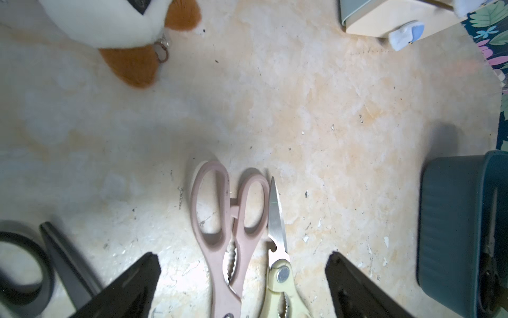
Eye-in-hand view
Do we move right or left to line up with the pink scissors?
left
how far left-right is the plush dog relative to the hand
6.9cm left
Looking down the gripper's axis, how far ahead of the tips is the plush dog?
about 5.5cm
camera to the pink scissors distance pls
about 14.8cm
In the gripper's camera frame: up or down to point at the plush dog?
up
